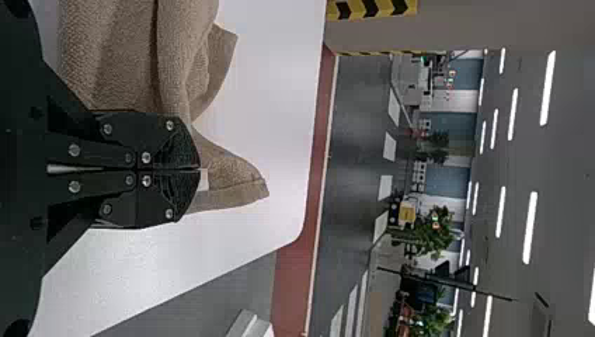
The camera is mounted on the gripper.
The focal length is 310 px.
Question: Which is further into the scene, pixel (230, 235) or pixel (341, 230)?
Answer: pixel (341, 230)

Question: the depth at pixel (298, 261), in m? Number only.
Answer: 2.84

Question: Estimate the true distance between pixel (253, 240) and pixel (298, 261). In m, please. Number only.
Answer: 2.56

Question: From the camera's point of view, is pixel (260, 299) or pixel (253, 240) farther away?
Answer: pixel (260, 299)

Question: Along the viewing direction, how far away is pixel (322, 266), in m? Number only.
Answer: 3.48

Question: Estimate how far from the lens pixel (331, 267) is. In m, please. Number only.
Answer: 3.84

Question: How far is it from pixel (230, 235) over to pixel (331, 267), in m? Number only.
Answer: 3.70

